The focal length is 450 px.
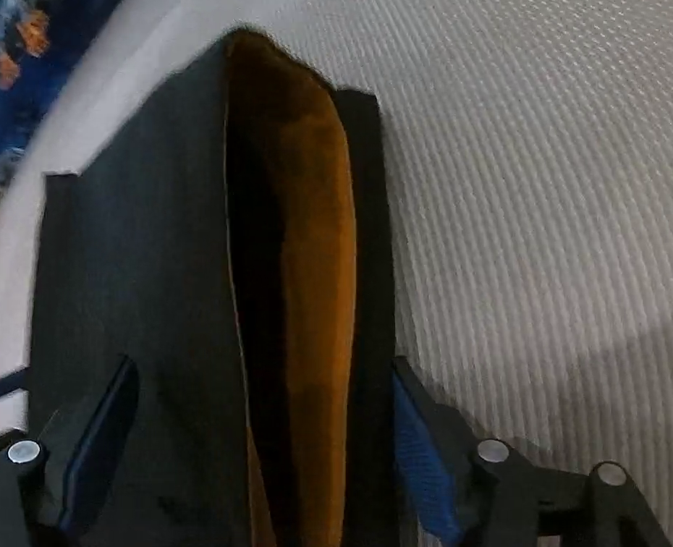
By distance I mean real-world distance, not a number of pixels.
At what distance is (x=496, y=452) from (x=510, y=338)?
33mm

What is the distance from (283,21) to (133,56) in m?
0.201

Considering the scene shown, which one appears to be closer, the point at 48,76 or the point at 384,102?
the point at 384,102

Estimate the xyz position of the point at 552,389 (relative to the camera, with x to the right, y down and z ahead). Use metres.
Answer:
(0.052, 0.028, 0.095)

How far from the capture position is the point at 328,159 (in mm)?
125

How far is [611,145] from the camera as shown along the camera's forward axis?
93 mm

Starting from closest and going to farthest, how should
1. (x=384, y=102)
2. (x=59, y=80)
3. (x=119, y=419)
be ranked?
(x=119, y=419) < (x=384, y=102) < (x=59, y=80)

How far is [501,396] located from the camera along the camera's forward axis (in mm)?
103

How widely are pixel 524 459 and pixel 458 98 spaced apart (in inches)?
3.90

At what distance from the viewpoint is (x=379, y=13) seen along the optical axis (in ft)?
0.486

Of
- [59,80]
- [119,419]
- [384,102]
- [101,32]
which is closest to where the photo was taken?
[119,419]

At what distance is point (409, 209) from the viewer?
0.129 meters

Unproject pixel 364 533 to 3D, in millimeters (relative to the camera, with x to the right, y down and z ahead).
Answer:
(10, 69, 105)

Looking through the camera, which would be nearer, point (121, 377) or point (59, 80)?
point (121, 377)

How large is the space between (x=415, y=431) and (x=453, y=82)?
3.91 inches

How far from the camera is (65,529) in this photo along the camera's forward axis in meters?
0.054

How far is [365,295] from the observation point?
12.2 centimetres

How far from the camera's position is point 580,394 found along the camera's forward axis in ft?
0.296

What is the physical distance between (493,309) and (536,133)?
0.156 ft

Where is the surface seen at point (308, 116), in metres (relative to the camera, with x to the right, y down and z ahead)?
(-0.007, -0.046, 0.125)

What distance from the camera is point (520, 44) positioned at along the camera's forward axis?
112 millimetres

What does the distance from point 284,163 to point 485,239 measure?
0.207 feet

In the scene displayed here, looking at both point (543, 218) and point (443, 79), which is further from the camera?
point (443, 79)
